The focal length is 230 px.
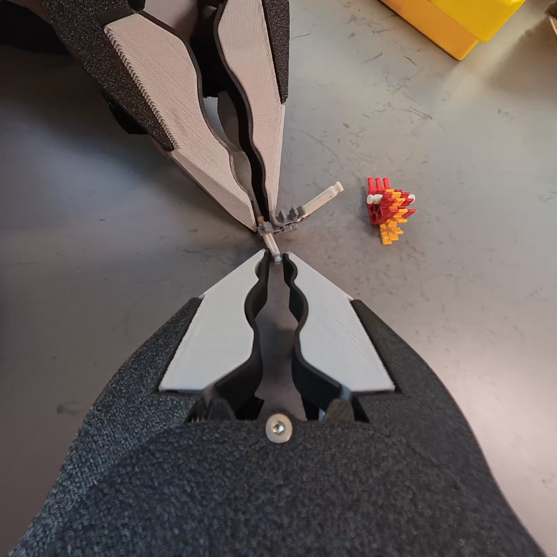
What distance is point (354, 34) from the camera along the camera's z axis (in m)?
0.211

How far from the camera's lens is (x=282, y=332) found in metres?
0.147

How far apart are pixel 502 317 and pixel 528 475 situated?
9.9cm

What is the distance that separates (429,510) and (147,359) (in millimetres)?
75

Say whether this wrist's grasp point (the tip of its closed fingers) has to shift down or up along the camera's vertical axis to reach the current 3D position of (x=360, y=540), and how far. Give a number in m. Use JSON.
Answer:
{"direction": "down", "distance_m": 0.057}

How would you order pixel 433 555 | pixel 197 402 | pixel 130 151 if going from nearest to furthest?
1. pixel 433 555
2. pixel 197 402
3. pixel 130 151

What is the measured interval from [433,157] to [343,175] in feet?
0.275

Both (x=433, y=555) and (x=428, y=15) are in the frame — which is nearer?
(x=433, y=555)

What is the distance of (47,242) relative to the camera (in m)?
0.139

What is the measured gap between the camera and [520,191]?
0.198 m

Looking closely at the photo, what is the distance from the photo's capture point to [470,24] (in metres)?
0.188

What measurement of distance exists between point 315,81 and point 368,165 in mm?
85

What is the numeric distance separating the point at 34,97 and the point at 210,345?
0.714 ft

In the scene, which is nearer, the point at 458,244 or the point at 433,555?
the point at 433,555

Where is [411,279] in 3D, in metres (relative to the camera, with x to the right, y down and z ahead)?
(0.095, 0.001, 0.167)

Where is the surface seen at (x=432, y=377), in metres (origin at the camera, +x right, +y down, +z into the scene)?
(0.044, 0.028, 0.067)

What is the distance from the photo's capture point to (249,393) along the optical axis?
0.076m

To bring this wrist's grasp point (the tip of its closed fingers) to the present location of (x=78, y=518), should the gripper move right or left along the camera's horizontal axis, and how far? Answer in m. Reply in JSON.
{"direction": "left", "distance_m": 0.034}

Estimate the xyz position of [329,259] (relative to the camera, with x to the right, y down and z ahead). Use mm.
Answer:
(36, -13, 162)

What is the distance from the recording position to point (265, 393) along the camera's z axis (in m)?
0.138

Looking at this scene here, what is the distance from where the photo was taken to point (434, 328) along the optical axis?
16.1 cm

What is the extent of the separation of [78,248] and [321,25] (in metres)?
0.270

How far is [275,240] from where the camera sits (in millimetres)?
159

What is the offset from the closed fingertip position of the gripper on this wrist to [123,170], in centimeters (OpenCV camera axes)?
(-10.3, -5.7, 0.2)

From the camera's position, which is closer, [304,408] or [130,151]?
[304,408]

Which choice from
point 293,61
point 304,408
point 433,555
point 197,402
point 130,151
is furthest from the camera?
point 293,61

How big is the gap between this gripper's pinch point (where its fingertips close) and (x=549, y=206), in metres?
0.239
